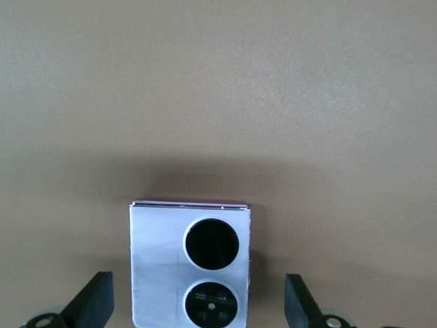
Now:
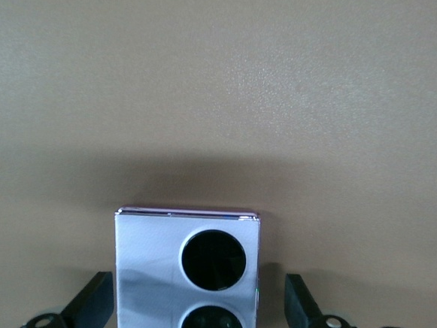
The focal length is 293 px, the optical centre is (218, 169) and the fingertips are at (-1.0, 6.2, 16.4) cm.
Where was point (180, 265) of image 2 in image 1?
[184, 249]
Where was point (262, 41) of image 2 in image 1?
[252, 60]
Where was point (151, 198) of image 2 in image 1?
[158, 193]
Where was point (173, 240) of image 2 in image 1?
[178, 227]
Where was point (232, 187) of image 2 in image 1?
[227, 183]
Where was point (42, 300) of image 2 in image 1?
[62, 282]
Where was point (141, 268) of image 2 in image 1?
[151, 251]
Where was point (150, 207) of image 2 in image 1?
[158, 200]
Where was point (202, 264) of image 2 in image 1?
[202, 247]
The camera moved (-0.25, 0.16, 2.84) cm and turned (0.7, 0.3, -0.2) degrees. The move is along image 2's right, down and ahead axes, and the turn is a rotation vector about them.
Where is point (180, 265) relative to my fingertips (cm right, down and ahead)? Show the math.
Match in image 1: (184, 249)
Lens distortion: small, but the parallax is too slight for a reliable depth
Depth: about 14.6 cm
Right of the camera = (x - centre x) * depth / focal length = (180 - 218) * 14.6 / 293 = -1.9 cm
Down from the camera = (y - centre y) * depth / focal length = (265 - 169) * 14.6 / 293 = 4.8 cm
Offset = (right, down, depth) - fingertips = (-1.9, 4.8, 14.6) - (-1.0, 6.2, 16.4) = (-0.9, -1.4, -1.8) cm
Between the fingers? maybe
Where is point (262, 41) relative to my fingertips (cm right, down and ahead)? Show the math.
Match in image 1: (252, 60)
Lens distortion: small
Without the rotation = (252, 60) rotated by (-0.7, -0.3, 0.2) degrees = (251, 64)
Shift in y = 64 - 41 = 23 px
Pixels from centre = 64 - 169 = -105 px
Depth = (focal length * move down - pixels from centre * move ahead) / shift = (293 * 0.16 - (-105) * 2.84) / 23 = (46.88 - (-298.2)) / 23 = 345.08 / 23 = 15.0 cm
Right of the camera = (x - centre x) * depth / focal length = (262 - 218) * 15.0 / 293 = 2.3 cm
Down from the camera = (y - centre y) * depth / focal length = (41 - 169) * 15.0 / 293 = -6.6 cm
Offset = (right, down, depth) - fingertips = (2.3, -6.6, 15.0) - (-1.0, 6.2, 16.4) = (3.3, -12.8, -1.4) cm
Between the fingers? no
